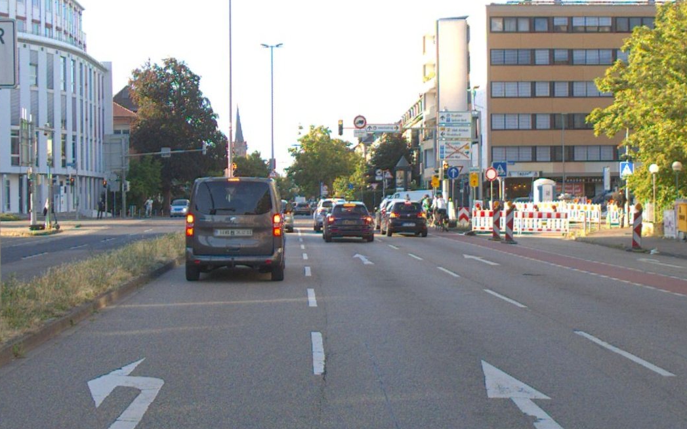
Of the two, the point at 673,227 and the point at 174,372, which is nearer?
the point at 174,372

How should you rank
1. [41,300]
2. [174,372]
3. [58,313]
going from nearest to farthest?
[174,372], [58,313], [41,300]

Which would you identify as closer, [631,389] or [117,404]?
[117,404]

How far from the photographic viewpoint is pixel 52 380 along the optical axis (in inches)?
355

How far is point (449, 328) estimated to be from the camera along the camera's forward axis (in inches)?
506

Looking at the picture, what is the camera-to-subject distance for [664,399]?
844 cm

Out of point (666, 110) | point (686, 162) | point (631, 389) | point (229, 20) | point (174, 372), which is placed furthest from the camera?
point (229, 20)

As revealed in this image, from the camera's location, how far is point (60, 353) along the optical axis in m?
10.7

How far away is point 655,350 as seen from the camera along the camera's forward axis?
11.2 metres

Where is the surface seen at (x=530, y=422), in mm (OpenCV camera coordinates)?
(1322, 1404, 7566)

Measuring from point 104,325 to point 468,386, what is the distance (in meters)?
5.47

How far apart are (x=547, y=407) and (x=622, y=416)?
0.57 meters

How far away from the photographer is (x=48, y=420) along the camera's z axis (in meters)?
7.44

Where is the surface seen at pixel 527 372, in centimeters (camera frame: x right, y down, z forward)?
(167, 138, 975)

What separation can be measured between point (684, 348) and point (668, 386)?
2.47m

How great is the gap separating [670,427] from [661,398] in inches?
41.7

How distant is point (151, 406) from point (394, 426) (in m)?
1.90

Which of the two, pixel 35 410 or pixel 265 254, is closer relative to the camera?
pixel 35 410

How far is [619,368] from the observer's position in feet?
32.3

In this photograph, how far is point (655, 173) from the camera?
43.5 m

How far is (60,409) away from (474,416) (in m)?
3.09

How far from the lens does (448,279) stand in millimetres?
20911

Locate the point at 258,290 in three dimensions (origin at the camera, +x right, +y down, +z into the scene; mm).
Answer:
(-1472, 1245, 18179)
